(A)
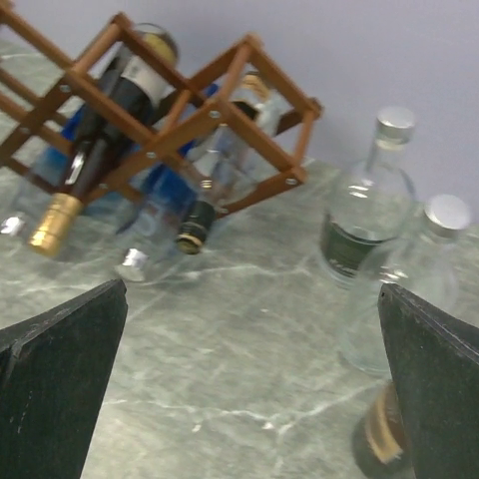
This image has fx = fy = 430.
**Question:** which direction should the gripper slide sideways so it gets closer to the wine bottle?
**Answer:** Left.

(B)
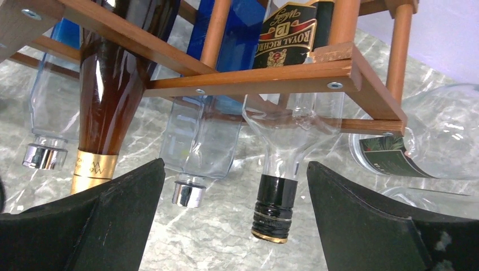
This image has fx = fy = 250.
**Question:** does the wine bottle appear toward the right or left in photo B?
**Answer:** Right.

